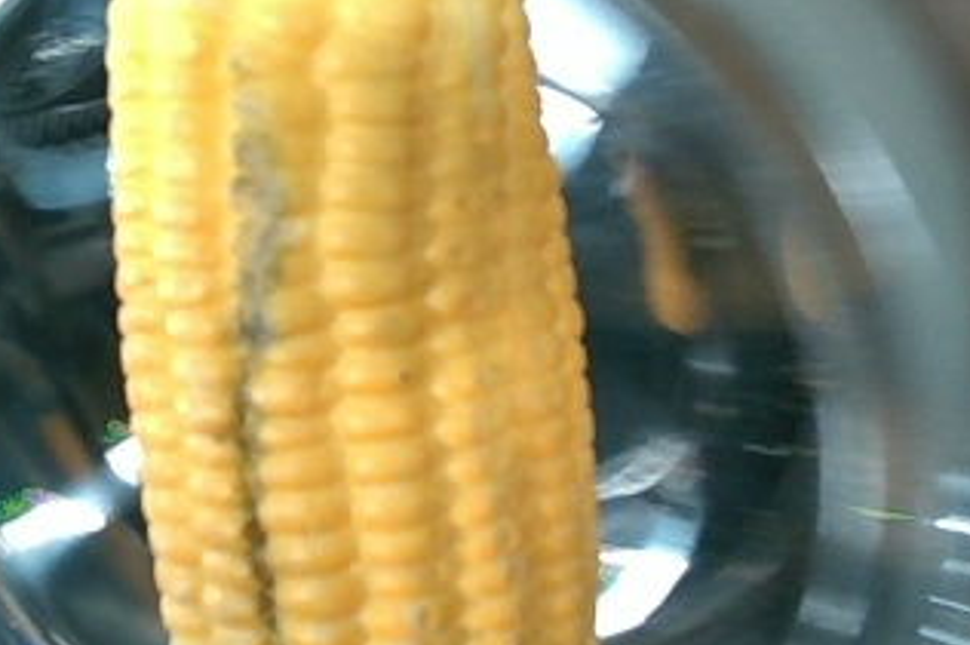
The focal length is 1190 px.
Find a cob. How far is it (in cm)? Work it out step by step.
Pixel: (345, 256)
Edge pixels: (141, 442), (583, 392)
Size in the image = sqrt((583 - 141)**2 + (442 - 392)**2) = 445 px
Actual size ~ 4.5 cm
Depth = focal length * actual size / size in the image = 1190 * 4.5 / 445 = 12.0 cm
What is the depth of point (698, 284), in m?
0.27
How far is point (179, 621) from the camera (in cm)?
12.2
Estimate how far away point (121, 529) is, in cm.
26.6
